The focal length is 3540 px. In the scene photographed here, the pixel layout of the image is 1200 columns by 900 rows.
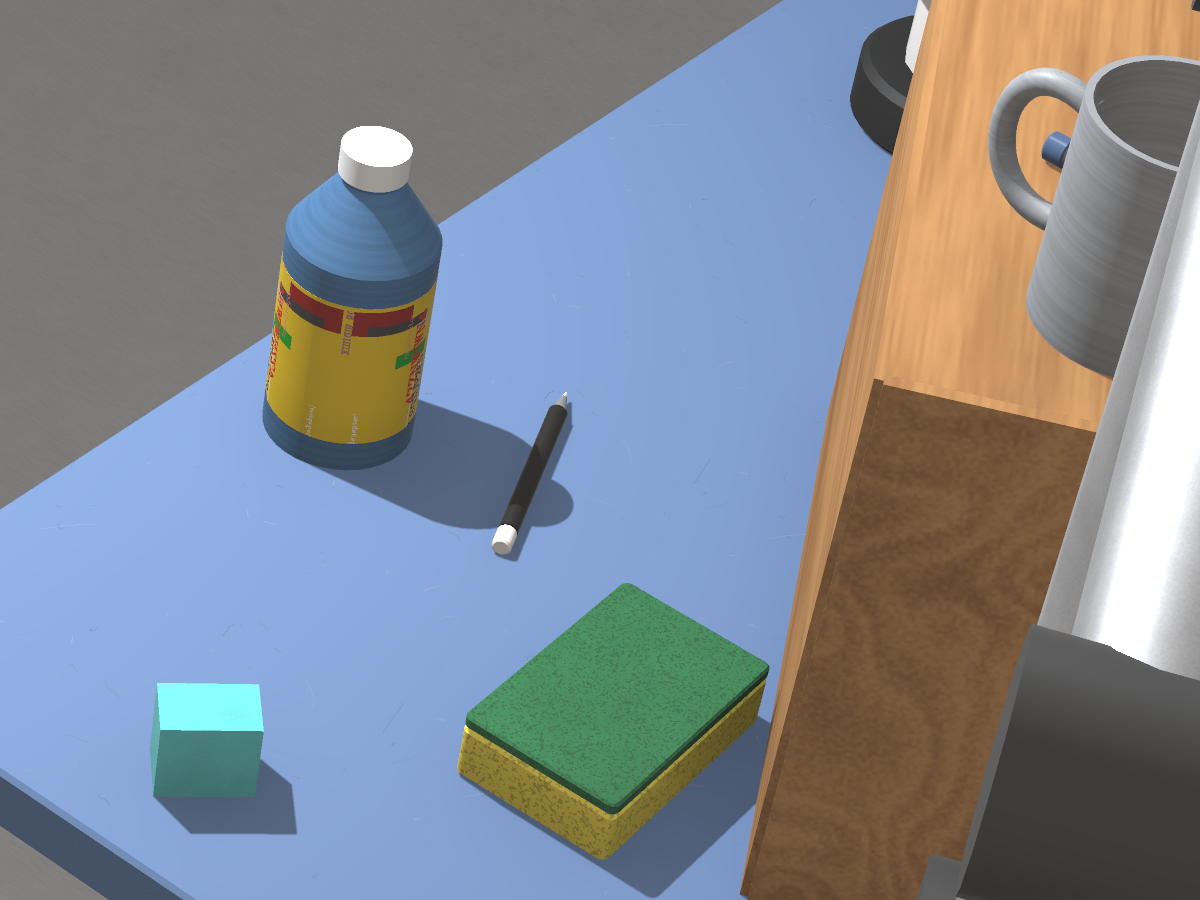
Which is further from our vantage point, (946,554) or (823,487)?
(823,487)

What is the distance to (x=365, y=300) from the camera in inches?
58.56

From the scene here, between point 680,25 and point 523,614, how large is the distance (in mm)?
2063

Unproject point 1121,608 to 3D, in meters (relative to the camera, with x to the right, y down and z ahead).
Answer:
(0.124, 0.038, 0.841)

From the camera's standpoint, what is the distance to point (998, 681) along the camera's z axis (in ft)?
4.240

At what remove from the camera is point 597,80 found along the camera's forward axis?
11.124 ft

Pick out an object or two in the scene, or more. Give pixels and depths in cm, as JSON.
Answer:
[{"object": "mug", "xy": [1098, 194], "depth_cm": 121.3}, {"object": "bottle", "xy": [353, 310], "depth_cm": 149.0}]

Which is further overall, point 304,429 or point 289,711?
point 304,429

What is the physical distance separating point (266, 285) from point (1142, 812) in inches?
90.64

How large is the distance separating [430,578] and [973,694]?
292 mm

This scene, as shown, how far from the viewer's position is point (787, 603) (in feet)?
4.996

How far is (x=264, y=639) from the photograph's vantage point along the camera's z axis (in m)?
1.453

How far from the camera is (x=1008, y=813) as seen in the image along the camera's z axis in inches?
31.70

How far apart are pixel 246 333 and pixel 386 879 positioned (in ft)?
5.496

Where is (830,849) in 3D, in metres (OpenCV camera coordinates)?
(0.088, 0.153, 1.356)

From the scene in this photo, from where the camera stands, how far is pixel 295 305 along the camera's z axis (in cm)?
150.3

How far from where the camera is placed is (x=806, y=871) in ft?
4.479

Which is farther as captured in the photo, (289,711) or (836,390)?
(836,390)
